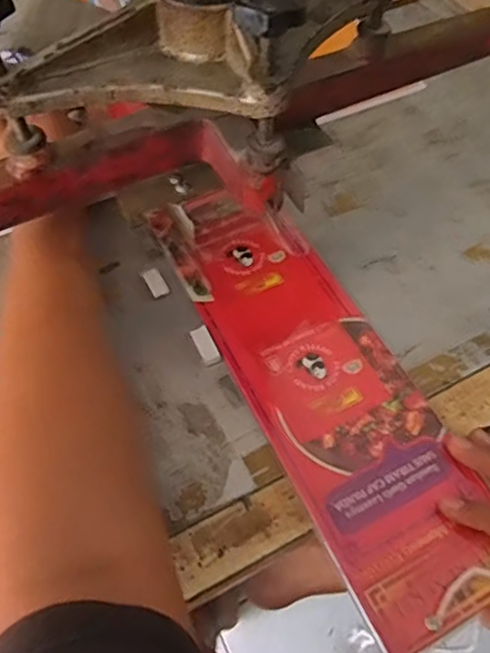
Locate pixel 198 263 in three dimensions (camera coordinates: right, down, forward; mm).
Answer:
(-36, -49, 464)

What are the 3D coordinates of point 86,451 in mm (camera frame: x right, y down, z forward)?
(-81, 63, 313)

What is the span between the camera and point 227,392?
411mm

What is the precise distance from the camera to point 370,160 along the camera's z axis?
20.97 inches

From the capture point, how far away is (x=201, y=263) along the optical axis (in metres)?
0.464

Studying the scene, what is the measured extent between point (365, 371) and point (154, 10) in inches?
10.22

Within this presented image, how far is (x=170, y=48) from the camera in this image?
320mm

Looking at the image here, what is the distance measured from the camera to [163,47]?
0.320 meters

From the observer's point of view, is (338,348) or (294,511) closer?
(294,511)

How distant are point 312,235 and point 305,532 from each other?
0.223 meters

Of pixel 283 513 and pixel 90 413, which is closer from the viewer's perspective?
pixel 90 413

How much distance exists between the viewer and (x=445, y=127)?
0.551 m

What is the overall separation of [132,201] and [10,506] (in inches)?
8.24

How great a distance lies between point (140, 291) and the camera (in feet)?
1.495

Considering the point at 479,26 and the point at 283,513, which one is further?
the point at 479,26

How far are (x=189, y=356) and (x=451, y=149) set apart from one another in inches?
12.27

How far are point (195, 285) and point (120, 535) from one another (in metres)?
0.209

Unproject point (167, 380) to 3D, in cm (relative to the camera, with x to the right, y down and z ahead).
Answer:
(-5.3, 3.7, 42.0)

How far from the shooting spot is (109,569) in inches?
10.89

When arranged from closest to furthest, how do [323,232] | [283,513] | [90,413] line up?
[90,413] → [283,513] → [323,232]

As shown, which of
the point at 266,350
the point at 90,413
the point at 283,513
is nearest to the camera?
the point at 90,413

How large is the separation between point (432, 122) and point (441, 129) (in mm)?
12

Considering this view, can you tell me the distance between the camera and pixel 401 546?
1.177 feet
